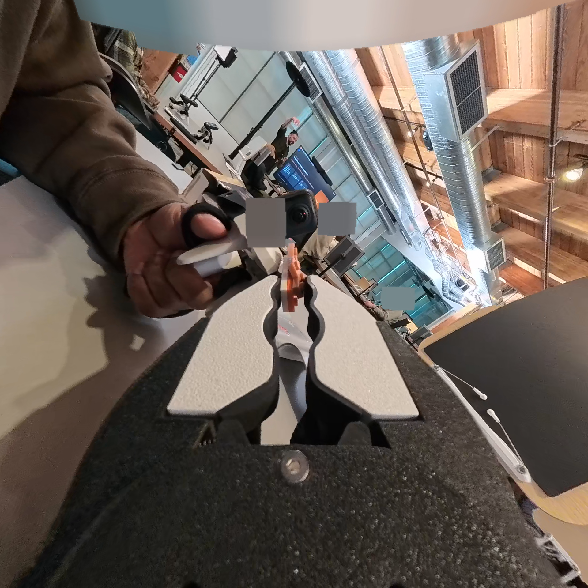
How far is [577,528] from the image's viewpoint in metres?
1.115

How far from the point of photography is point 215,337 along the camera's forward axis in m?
0.086

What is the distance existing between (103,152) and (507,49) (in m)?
3.861

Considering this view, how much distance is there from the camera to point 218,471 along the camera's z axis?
4.9 cm

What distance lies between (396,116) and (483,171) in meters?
1.782

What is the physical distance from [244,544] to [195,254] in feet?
0.471

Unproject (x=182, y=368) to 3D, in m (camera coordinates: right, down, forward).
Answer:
(-0.034, 0.022, 0.074)

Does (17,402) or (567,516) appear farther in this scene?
(567,516)

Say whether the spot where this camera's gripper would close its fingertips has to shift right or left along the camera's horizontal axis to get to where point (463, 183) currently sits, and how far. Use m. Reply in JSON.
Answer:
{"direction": "right", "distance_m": 2.104}

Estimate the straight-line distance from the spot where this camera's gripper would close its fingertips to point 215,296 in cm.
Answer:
8.8

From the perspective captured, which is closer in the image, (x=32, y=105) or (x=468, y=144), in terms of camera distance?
(x=32, y=105)

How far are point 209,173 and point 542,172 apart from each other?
4.377m

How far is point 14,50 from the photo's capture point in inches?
7.11

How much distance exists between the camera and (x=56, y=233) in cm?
22.0

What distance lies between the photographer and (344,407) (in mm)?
66

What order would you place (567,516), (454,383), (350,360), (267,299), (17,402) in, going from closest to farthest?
(350,360) < (267,299) < (17,402) < (567,516) < (454,383)

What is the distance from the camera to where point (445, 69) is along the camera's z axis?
2066 millimetres

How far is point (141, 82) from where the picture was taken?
163.7 centimetres

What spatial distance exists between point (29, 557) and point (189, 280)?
0.509ft

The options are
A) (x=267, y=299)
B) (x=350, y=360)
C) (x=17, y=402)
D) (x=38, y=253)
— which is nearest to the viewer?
(x=350, y=360)

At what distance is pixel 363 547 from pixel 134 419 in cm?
5.6

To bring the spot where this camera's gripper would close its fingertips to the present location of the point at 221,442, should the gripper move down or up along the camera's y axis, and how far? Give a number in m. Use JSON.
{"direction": "down", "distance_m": 0.042}

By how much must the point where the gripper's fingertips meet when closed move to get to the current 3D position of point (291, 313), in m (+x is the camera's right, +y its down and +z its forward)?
(-0.005, 0.052, 0.414)

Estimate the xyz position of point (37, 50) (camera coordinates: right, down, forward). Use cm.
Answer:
(-22.0, -20.9, 21.2)

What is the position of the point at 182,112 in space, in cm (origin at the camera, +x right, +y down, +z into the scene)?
(-85.0, -137.8, 187.4)

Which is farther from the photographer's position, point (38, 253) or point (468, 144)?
point (468, 144)

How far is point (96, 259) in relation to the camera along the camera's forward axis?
0.236 metres
